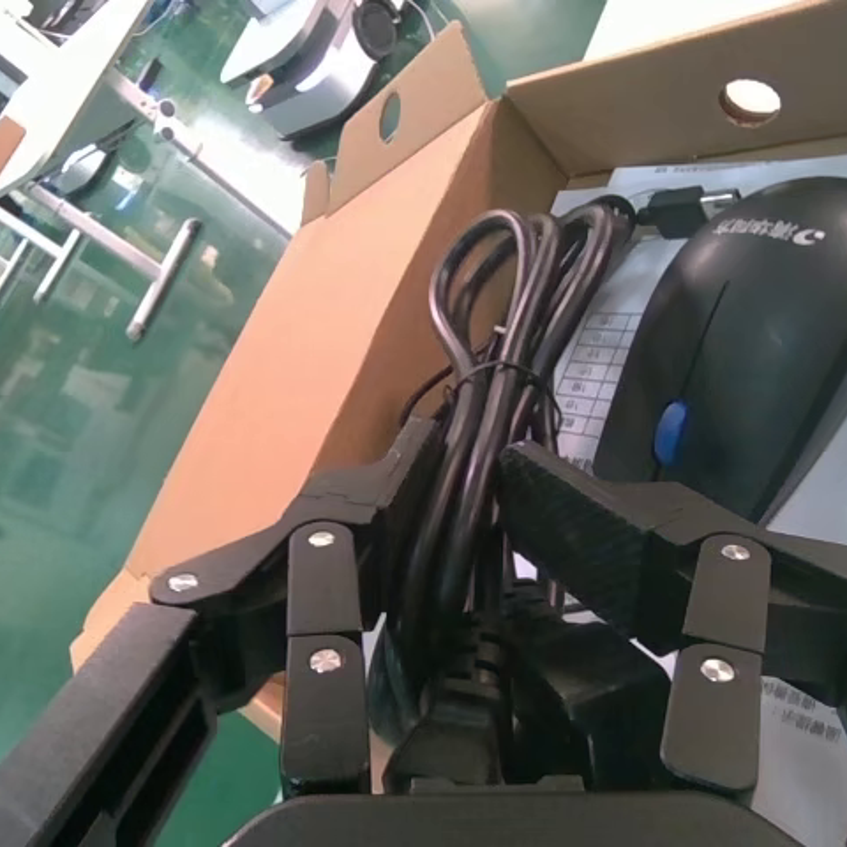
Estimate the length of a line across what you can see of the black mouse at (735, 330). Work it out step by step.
Physical size: about 5.9 cm
Opposite edges: (655, 291), (842, 383)
Apparent size = sqrt((842 - 655)^2 + (383 - 291)^2) = 208 px
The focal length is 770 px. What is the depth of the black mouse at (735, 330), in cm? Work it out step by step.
Distance from the camera = focal length * physical size / apparent size = 770 * 5.9 / 208 = 21.8 cm
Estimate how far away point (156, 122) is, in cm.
163.9
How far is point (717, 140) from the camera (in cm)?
26.0
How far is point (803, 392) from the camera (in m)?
0.197
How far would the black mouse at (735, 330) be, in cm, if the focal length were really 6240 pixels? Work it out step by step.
Distance from the camera = focal length * physical size / apparent size = 6240 * 5.9 / 208 = 177.0 cm
